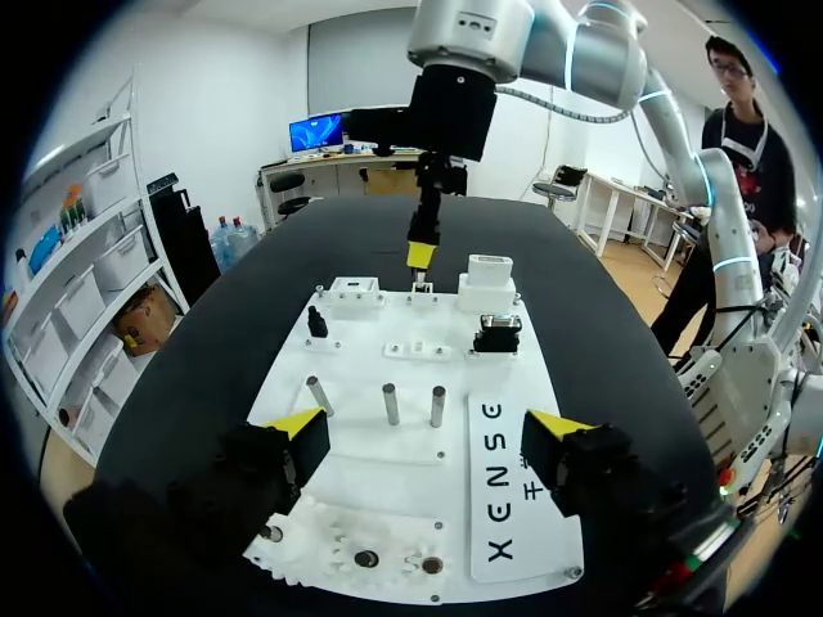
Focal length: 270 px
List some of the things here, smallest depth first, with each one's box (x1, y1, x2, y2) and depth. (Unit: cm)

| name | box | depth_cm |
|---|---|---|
| white assembly board | [246, 292, 584, 605] | 14.6 |
| metal peg | [431, 386, 446, 428] | 15.6 |
| metal peg | [382, 383, 400, 425] | 15.9 |
| metal peg | [306, 375, 334, 418] | 16.2 |
| black connector | [309, 306, 328, 338] | 23.2 |
| white plastic block | [468, 255, 513, 288] | 26.8 |
| white plastic block | [457, 273, 517, 314] | 28.2 |
| white desk | [574, 172, 692, 271] | 229.0 |
| computer monitor | [289, 113, 343, 152] | 231.8 |

